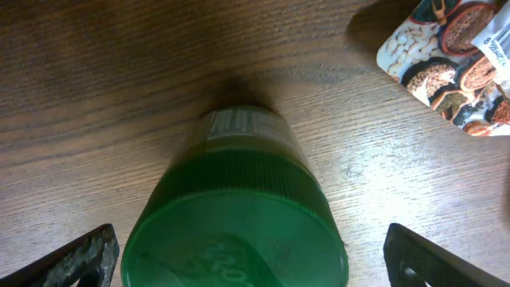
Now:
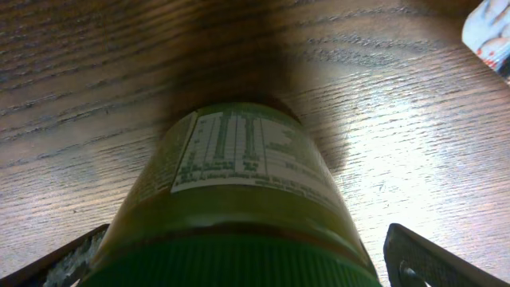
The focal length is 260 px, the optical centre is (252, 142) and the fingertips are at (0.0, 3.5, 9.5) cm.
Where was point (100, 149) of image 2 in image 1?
[144, 140]
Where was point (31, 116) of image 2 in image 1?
[100, 116]
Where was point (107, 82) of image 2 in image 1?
[155, 93]
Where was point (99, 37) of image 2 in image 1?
[154, 63]
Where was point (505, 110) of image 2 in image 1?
[426, 113]
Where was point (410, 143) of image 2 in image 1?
[365, 137]
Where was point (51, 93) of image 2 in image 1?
[116, 100]
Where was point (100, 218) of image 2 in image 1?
[136, 197]
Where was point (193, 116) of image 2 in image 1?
[213, 112]
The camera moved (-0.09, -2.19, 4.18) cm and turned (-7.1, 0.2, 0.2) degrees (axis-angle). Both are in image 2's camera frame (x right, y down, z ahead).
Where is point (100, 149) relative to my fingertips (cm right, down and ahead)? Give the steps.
Match in image 1: (144, 140)
Lens distortion: small
With the camera's turn undone = (144, 140) rotated by (7.1, -0.2, -0.2) degrees = (142, 108)
Shift in x = 142 − 100 = 42 px
Pixels from centre = 142 − 252 = -110 px
Depth = (focal length × move right − pixels from centre × move ahead) ÷ shift = (260 × (-0.09) − (-110) × 4.18) ÷ 42 = (-23.4 − (-459.8)) ÷ 42 = 436.4 ÷ 42 = 10.4 cm
Right of the camera = (x − centre x) × depth ÷ focal length = (100 − 252) × 10.4 ÷ 260 = -6.1 cm
Down from the camera = (y − centre y) × depth ÷ focal length = (149 − 142) × 10.4 ÷ 260 = 0.3 cm
Offset = (right, down, depth) − fingertips = (-6.1, 0.3, 10.4) − (0.0, 3.5, 9.5) = (-6.1, -3.2, 0.9) cm
Is that point where the fingertips would close? no
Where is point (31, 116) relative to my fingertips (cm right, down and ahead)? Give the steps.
Match in image 1: (100, 116)
Lens distortion: small
With the camera's turn undone = (100, 116) rotated by (7.1, -0.2, -0.2) degrees = (96, 83)
Shift in x = 96 − 31 = 65 px
Pixels from centre = 96 − 252 = -156 px
Depth = (focal length × move right − pixels from centre × move ahead) ÷ shift = (260 × (-0.09) − (-156) × 4.18) ÷ 65 = (-23.4 − (-652.08)) ÷ 65 = 628.68 ÷ 65 = 9.7 cm
Right of the camera ≈ -8.4 cm
Down from the camera ≈ -1.0 cm
Offset = (right, down, depth) − fingertips = (-8.4, -1.0, 9.7) − (0.0, 3.5, 9.5) = (-8.4, -4.5, 0.2) cm
Is that point where the fingertips would close? no
